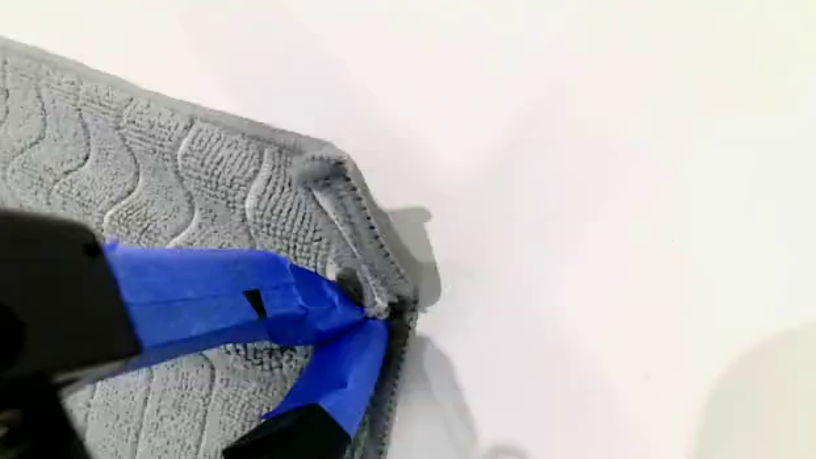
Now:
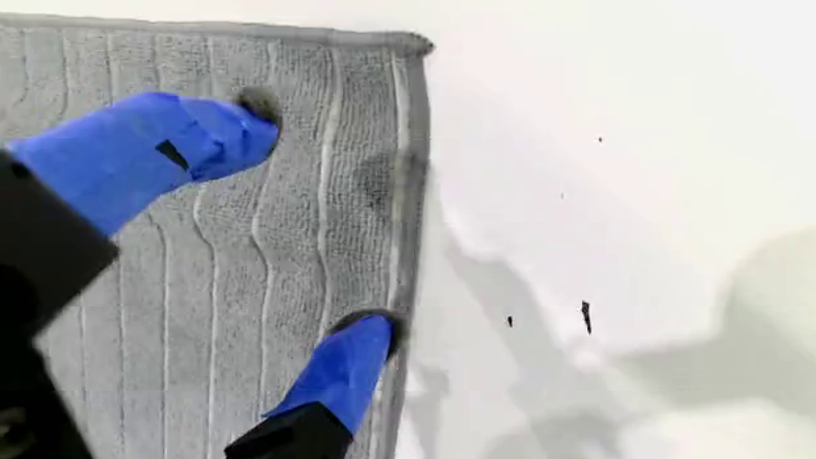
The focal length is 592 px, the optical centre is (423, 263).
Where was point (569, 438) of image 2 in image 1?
out of view
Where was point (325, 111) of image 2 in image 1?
moved
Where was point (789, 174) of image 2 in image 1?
out of view
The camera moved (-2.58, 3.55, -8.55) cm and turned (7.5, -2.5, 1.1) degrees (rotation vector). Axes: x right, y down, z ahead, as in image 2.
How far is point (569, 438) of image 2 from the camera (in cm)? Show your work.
Match in image 1: out of view, so can't triangulate
Depth by eye ~ 17.7 cm
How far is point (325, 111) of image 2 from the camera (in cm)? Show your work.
Match in image 1: it moved, so can't triangulate
Depth by eye ~ 18.2 cm
